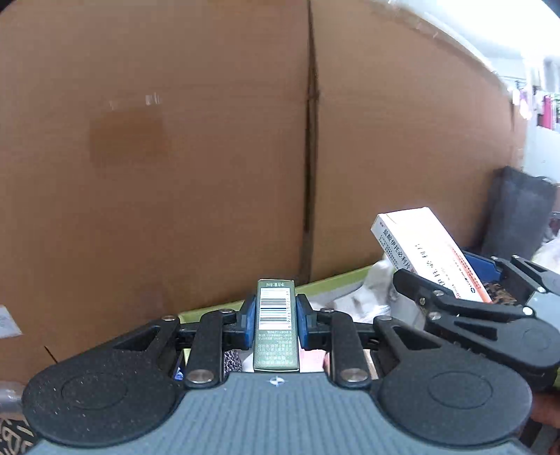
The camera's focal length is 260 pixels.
further back: the green box at x=336, y=280 or the slim carton at x=277, y=333 ... the green box
viewer distance to the surface at x=125, y=201 ... 19 cm
sensor-to-surface at x=60, y=252 distance ... 17 cm
closest between the surface at x=270, y=195 and the surface at x=442, y=329 ... the surface at x=442, y=329
far object the surface at x=396, y=40 vs the surface at x=106, y=238 ... the surface at x=396, y=40
the surface at x=398, y=123 distance from lens ... 28 cm
